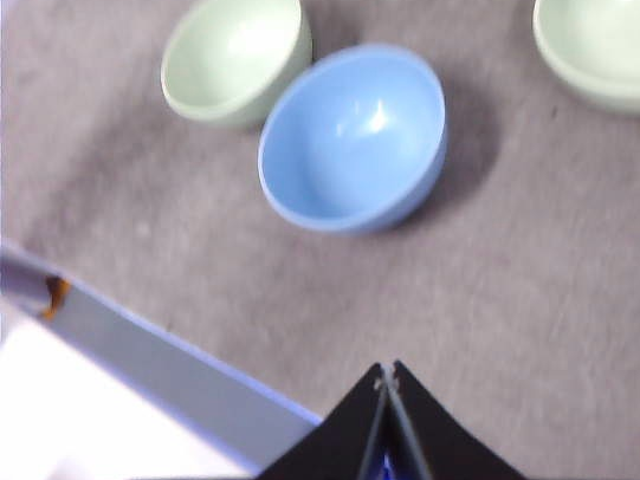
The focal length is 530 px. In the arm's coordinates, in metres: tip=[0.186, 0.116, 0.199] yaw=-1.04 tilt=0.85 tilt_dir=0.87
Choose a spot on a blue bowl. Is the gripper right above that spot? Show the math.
Blue bowl: pixel (353, 142)
Going straight down, the gripper lands at: (505, 451)
Gap right in the image ≈ -0.098 m
Gap up in the image ≈ 0.230 m
Image right, in the arm's axes = (cos(yaw), sin(yaw)) = (cos(-1.04), sin(-1.04)) = (0.506, -0.862)
Image up, in the arm's axes = (-sin(yaw), cos(yaw)) = (0.862, 0.506)
Move = gap right · image right + gap up · image up = -0.098 · (0.506, -0.862) + 0.230 · (0.862, 0.506) = (0.149, 0.201) m
New position = tip + move = (0.186, 0.116) + (0.149, 0.201) = (0.335, 0.317) m
Length of the move = √(0.149² + 0.201²) = 0.250 m
Lined up (within 0.02 m)? 0.250 ≥ 0.02, so no
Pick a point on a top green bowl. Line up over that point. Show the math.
Top green bowl: pixel (243, 44)
Going straight down, the gripper lands at: (505, 451)
Gap right in the image ≈ -0.205 m
Gap up in the image ≈ 0.356 m
Image right, in the arm's axes = (cos(yaw), sin(yaw)) = (cos(-1.04), sin(-1.04)) = (0.506, -0.862)
Image up, in the arm's axes = (-sin(yaw), cos(yaw)) = (0.862, 0.506)
Move = gap right · image right + gap up · image up = -0.205 · (0.506, -0.862) + 0.356 · (0.862, 0.506) = (0.203, 0.357) m
New position = tip + move = (0.186, 0.116) + (0.203, 0.357) = (0.389, 0.473) m
Length of the move = √(0.203² + 0.357²) = 0.411 m
Lined up to begin with (within 0.02 m)? 0.411 ≥ 0.02, so no
